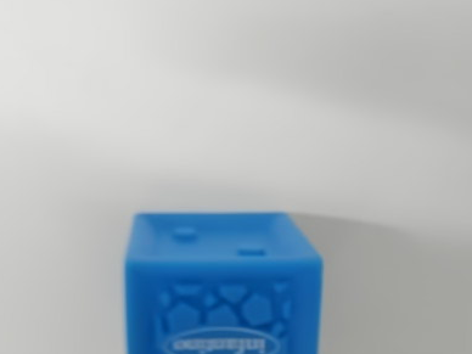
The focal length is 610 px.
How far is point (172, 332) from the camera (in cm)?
17.3
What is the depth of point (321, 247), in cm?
22.1
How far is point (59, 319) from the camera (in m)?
0.229
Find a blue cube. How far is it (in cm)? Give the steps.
Pixel: (225, 286)
Edge pixels: (127, 322), (318, 322)
Size in the image = 318 - 127 = 191 px
Physical size ≈ 5.3 cm
Depth = focal length · physical size / size in the image = 610 · 5.3 / 191 = 16.9 cm
